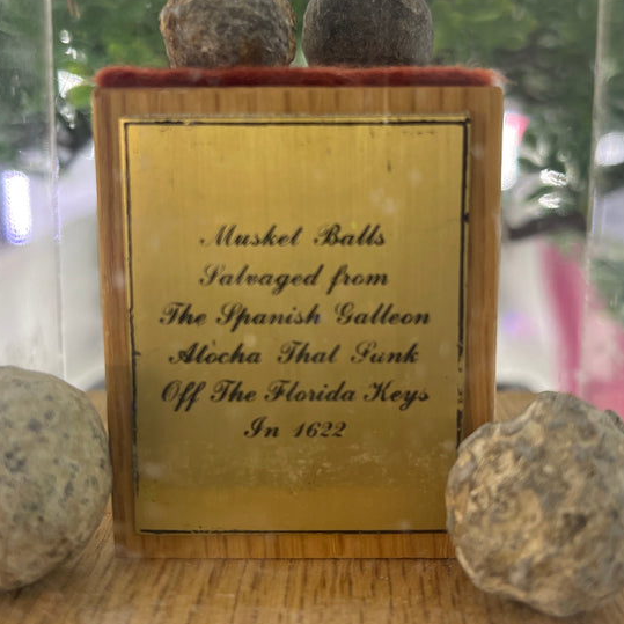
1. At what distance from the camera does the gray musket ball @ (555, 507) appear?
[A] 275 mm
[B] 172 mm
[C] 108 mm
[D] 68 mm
C
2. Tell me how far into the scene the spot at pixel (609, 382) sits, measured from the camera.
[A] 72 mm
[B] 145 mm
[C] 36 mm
B
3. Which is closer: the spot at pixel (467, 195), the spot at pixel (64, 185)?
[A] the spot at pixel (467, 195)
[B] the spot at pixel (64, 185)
A
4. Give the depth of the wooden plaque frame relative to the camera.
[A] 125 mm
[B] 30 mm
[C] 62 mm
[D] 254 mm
A
